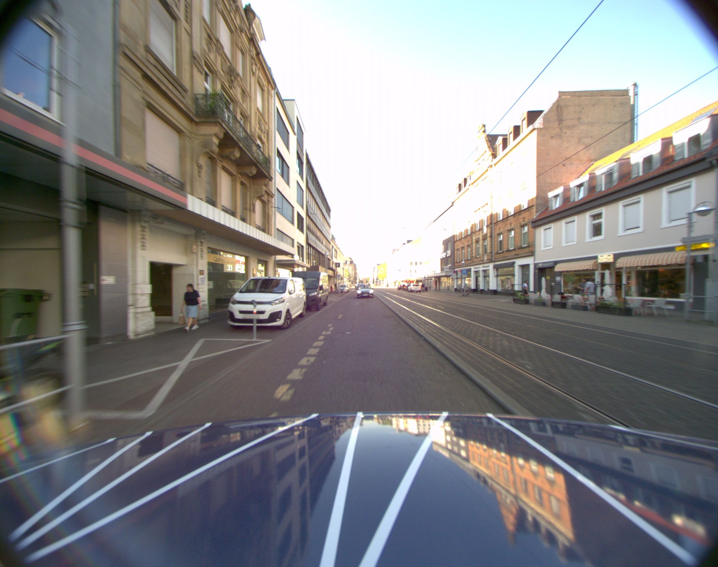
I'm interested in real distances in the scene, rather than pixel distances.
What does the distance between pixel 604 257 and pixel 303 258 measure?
25808 millimetres

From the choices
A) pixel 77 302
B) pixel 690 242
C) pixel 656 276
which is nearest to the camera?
pixel 77 302

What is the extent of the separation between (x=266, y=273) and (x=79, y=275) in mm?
11255

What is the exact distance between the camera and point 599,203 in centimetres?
1729

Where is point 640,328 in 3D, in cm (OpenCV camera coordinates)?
(1027, 155, 925)

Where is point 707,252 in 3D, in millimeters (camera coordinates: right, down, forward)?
(14964, -1447, 10889)

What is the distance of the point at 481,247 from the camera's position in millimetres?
34687

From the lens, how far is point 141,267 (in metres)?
7.31

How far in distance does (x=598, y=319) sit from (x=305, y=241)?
2555 centimetres

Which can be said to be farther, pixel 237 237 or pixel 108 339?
pixel 237 237

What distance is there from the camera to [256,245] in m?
12.8

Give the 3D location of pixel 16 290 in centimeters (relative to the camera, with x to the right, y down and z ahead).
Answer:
(-885, 11, 648)

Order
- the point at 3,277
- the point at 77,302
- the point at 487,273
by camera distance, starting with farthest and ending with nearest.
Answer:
the point at 487,273
the point at 3,277
the point at 77,302

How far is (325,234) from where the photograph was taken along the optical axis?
43158 millimetres

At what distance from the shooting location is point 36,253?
6.32m

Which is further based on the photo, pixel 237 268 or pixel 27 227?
pixel 237 268

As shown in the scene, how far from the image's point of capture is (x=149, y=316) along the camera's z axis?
7.50m

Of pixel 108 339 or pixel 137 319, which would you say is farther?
pixel 137 319

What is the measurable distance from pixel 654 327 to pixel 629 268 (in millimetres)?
8036

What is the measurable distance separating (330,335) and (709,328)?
1368cm

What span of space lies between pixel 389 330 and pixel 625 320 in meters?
11.3

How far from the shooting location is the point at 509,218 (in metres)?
28.3

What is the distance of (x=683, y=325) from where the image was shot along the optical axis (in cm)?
984
